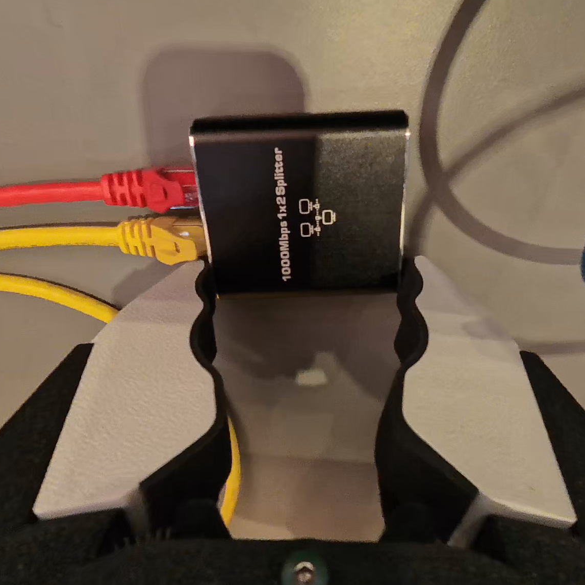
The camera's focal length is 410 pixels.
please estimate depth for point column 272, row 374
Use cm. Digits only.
16.7
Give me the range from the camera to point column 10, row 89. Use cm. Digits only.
12.3
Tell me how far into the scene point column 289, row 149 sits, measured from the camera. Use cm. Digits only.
10.7
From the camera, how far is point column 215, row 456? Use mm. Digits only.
73
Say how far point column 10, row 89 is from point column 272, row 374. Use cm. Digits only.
12.6
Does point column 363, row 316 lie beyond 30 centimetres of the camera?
Nope.
